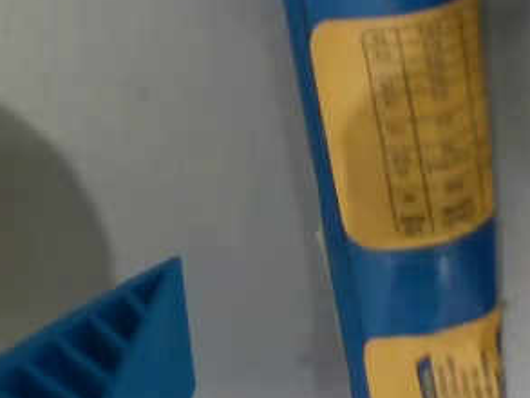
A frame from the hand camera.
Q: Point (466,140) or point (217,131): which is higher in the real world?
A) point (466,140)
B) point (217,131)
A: A
